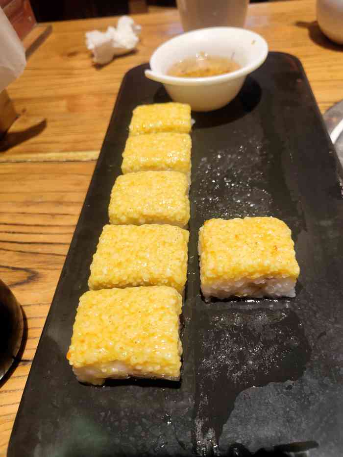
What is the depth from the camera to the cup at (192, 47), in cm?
25.9
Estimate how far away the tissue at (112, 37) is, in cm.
35.5
